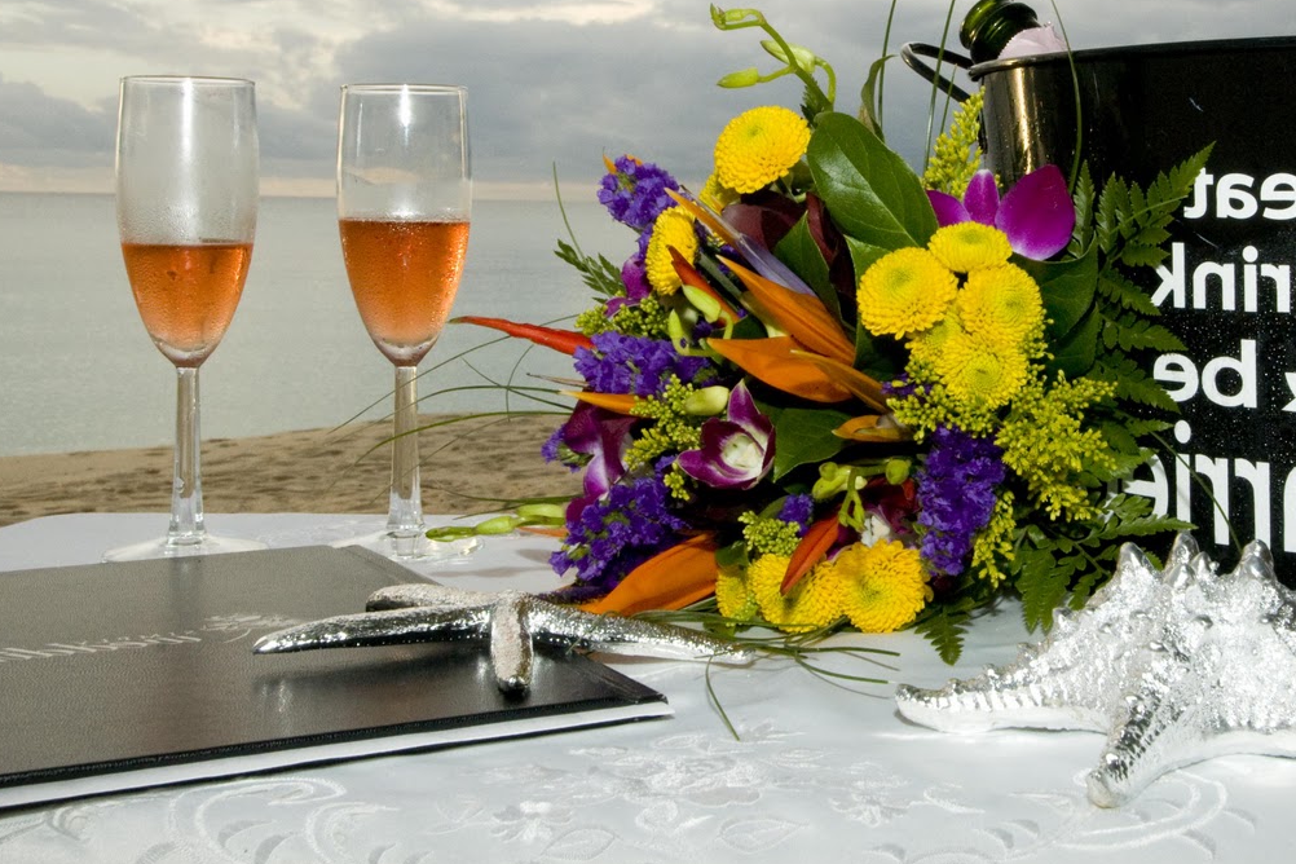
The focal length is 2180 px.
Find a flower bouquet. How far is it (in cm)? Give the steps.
Position in the image: (858, 375)
Edge pixels: (547, 442), (1162, 331)
Size in the image = √((1162 - 547)² + (442 - 331)²) = 625 px
Actual size ≈ 23.2 cm
Distance = focal length · actual size / size in the image = 2180 · 23.2 / 625 = 80.9 cm
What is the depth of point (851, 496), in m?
0.786
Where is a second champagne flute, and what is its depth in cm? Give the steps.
Position in the image: (405, 252)
Edge pixels: (401, 83), (409, 559)
Size in the image = √((409 - 401)² + (559 - 83)²) = 476 px
Actual size ≈ 22.0 cm
Distance = focal length · actual size / size in the image = 2180 · 22.0 / 476 = 100.8 cm
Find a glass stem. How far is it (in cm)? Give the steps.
Position in the image: (188, 464)
Edge pixels: (185, 547), (189, 369)
Size in the image = √((189 - 185)² + (547 - 369)²) = 178 px
Actual size ≈ 8.1 cm
Distance = focal length · actual size / size in the image = 2180 · 8.1 / 178 = 99.2 cm
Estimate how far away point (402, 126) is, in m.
1.004
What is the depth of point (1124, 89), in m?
0.824
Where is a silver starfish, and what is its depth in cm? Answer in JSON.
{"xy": [1203, 679], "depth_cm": 65.7}
